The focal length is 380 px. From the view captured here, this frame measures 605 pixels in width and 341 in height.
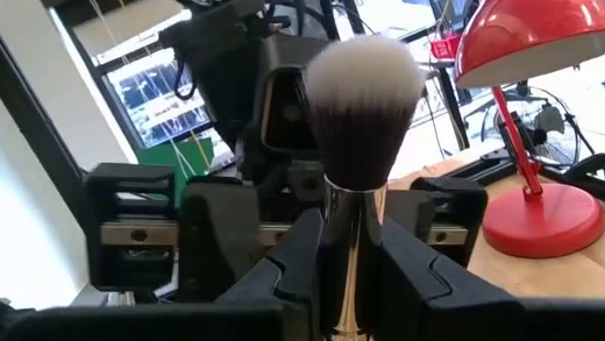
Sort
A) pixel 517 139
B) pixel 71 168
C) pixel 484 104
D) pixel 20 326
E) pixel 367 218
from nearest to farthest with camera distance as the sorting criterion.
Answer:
1. pixel 20 326
2. pixel 367 218
3. pixel 517 139
4. pixel 71 168
5. pixel 484 104

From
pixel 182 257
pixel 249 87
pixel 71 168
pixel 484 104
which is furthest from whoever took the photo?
pixel 484 104

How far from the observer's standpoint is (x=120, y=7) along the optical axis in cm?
291.0

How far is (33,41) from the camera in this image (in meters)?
2.695

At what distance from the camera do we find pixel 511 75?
0.319 meters

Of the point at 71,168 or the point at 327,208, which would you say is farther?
the point at 71,168

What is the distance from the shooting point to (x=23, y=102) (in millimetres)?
558

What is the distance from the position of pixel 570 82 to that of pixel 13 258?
442.5 cm

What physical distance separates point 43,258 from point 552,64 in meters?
3.304

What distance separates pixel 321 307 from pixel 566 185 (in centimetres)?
58.6

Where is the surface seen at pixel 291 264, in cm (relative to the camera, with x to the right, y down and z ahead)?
(-0.2, 1.8, 7.1)

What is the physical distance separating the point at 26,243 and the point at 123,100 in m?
1.326

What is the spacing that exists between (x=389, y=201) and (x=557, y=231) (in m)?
0.415

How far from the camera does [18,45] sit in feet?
8.587

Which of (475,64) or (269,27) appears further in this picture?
(475,64)

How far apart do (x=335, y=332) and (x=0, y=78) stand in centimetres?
66.3

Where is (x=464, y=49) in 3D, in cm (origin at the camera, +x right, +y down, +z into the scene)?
(13.1, -9.8, 29.9)

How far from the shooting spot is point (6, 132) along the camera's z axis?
2.711m

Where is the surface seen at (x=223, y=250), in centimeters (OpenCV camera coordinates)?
(-2.8, 2.9, 13.7)

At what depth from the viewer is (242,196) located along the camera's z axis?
0.482 ft

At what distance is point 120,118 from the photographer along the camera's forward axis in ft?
10.767

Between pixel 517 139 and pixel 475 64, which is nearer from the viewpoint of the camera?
pixel 475 64

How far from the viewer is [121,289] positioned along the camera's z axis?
0.172 m
